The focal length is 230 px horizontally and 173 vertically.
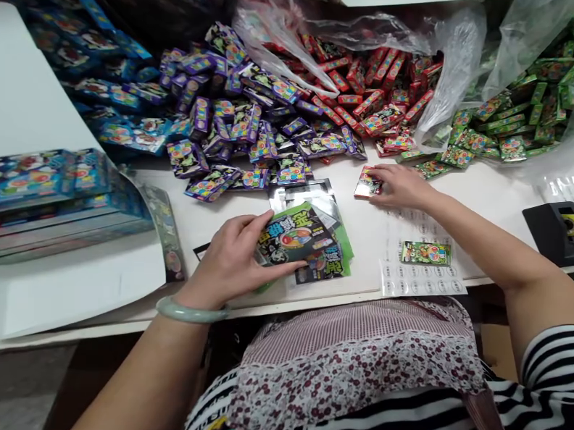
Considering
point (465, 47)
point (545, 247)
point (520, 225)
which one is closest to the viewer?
point (465, 47)

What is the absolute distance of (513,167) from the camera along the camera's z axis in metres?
0.349

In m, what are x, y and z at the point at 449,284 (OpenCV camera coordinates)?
(0.248, 0.153, 0.319)

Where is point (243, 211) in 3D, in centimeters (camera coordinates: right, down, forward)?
(-6.5, -1.0, 45.9)

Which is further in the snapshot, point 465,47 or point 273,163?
point 273,163

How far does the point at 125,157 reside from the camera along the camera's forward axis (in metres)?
0.528

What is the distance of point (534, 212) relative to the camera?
0.305 m

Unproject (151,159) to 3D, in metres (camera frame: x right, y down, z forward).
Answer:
(-0.215, -0.131, 0.519)

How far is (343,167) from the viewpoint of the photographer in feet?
1.453

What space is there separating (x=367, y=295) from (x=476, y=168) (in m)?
0.395

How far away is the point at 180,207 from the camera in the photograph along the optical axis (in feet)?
1.601

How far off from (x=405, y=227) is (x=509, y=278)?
0.184m

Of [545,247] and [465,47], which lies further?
[545,247]

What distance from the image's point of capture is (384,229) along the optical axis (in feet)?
1.265

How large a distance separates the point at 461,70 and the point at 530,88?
210 millimetres

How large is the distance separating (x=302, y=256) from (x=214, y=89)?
40.1 cm

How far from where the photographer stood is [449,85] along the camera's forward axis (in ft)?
0.852

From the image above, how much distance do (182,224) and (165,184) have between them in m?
0.101

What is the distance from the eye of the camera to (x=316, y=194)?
431 millimetres

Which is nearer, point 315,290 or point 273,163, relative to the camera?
point 315,290

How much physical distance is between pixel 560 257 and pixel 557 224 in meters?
0.078

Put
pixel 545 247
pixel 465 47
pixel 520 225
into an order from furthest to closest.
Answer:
pixel 520 225
pixel 545 247
pixel 465 47

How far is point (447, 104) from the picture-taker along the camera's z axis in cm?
26.6
